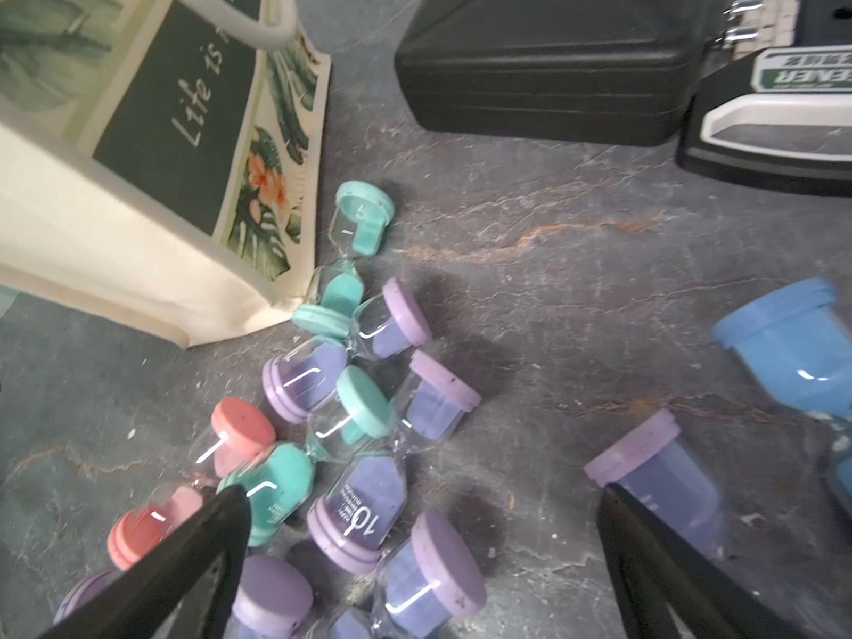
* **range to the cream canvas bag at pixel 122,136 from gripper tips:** 20 cm
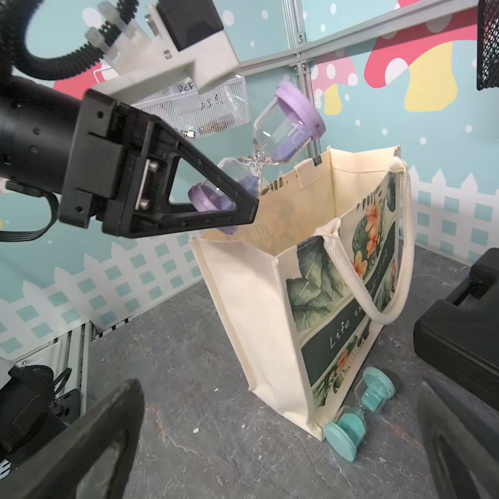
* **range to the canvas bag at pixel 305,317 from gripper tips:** 20 cm
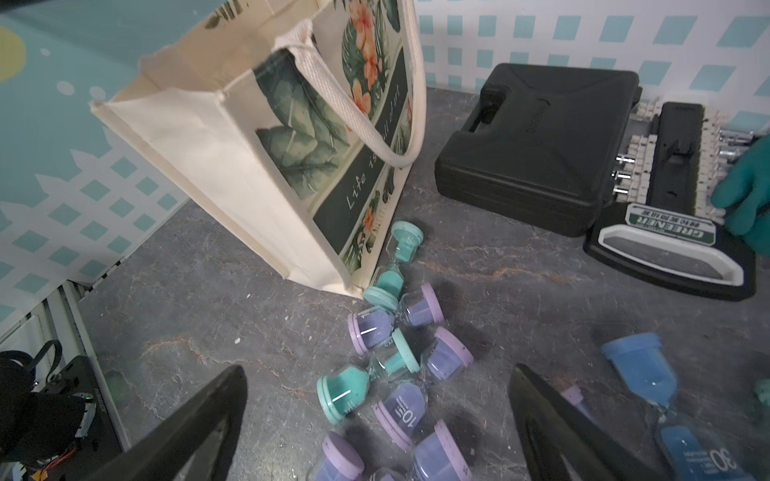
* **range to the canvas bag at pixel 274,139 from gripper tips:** 16 cm
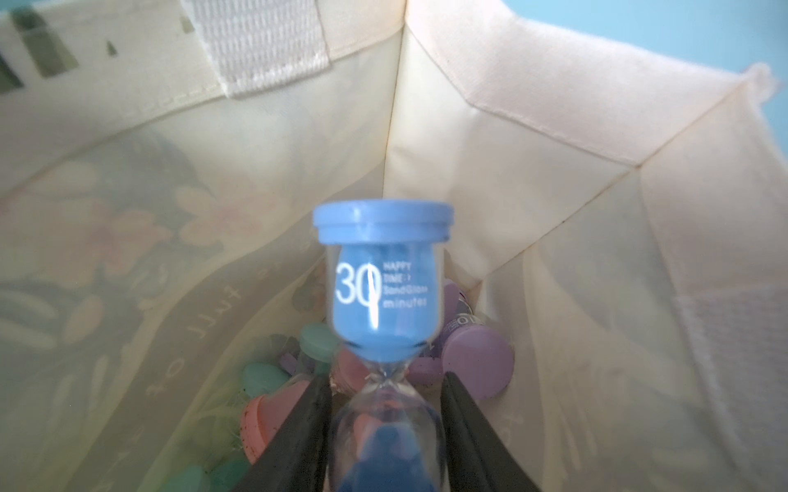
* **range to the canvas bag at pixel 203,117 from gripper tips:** 11 cm
